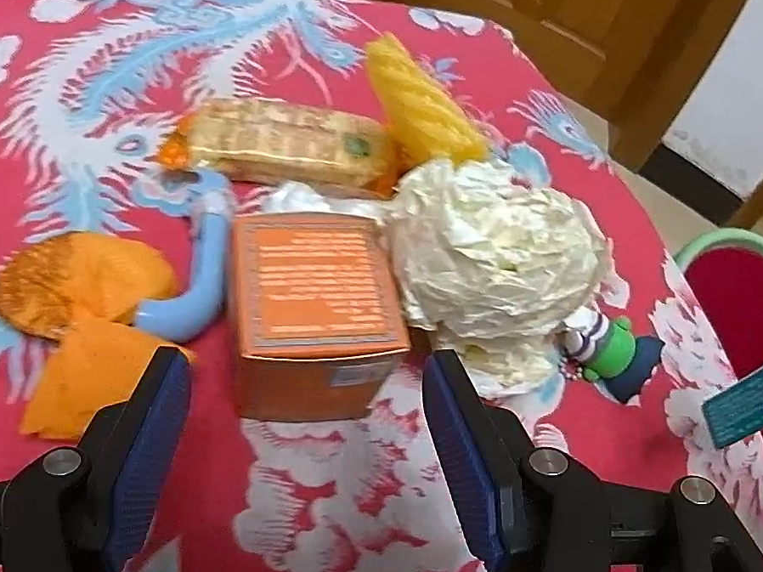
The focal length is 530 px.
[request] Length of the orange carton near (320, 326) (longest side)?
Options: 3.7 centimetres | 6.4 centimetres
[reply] 6.4 centimetres
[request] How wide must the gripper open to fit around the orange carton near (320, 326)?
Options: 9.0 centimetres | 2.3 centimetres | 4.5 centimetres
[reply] 4.5 centimetres
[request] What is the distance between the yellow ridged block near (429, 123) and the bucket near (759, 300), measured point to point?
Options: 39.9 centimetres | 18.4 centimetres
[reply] 39.9 centimetres
